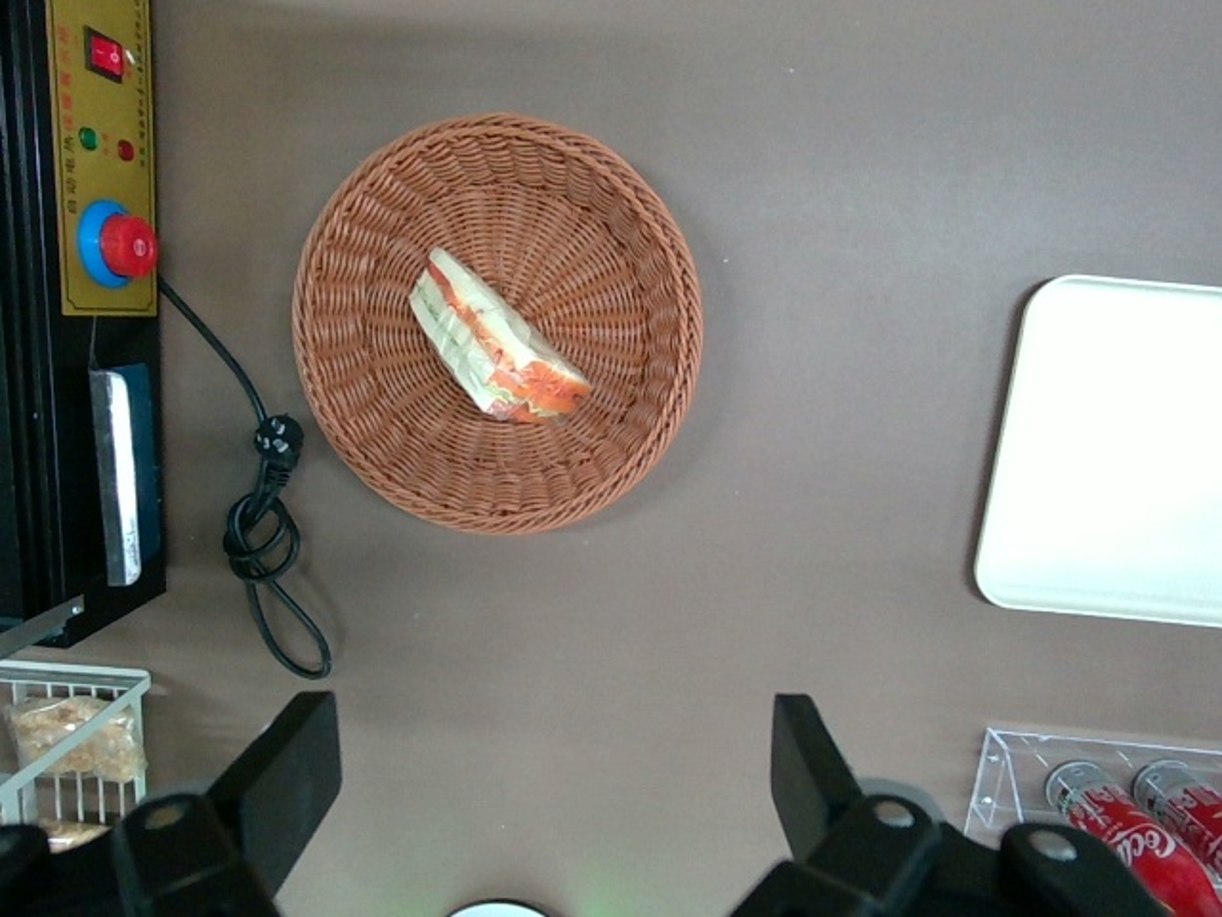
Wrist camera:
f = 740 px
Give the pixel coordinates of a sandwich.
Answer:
(491, 350)
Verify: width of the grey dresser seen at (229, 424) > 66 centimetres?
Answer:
Grey dresser not found.
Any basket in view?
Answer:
Yes.
